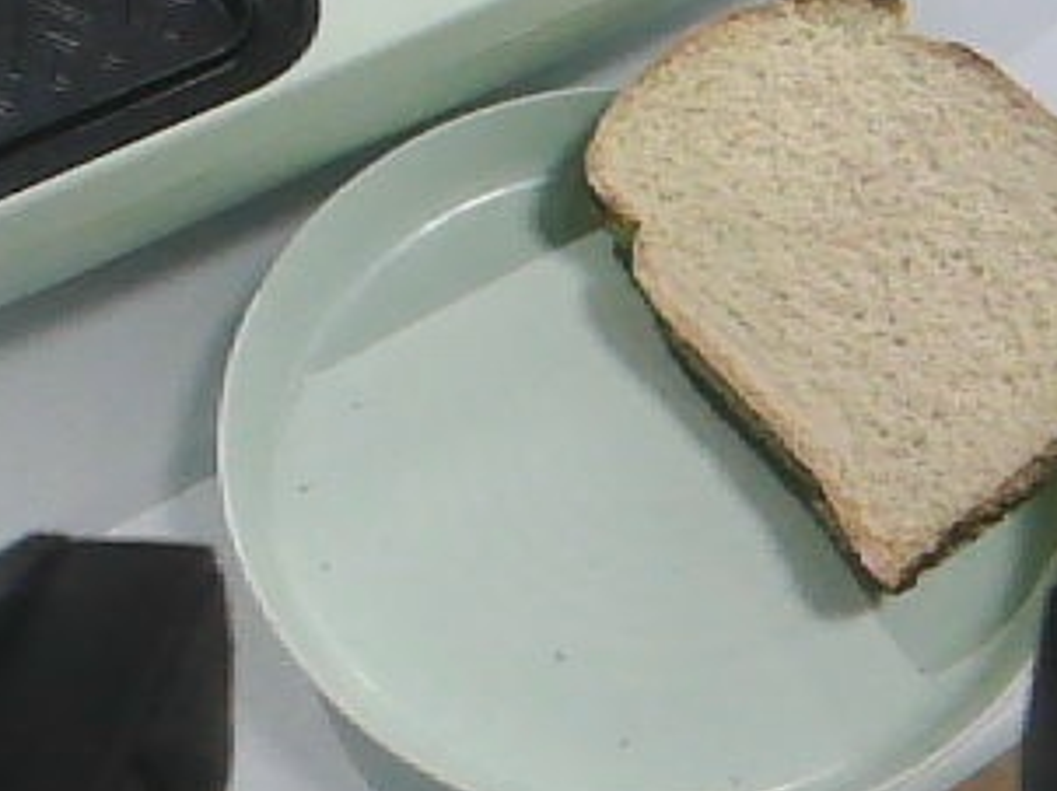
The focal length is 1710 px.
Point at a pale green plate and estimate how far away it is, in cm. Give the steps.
Location: (474, 575)
Edges: (289, 252), (942, 776)
Size in pixels = √((942 - 289)² + (776 - 252)²) = 837 px
Physical size ≈ 17.9 cm
Depth = focal length · physical size / size in pixels = 1710 · 17.9 / 837 = 36.6 cm
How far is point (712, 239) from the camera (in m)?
0.392
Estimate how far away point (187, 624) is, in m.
0.102
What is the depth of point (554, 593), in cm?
36.1
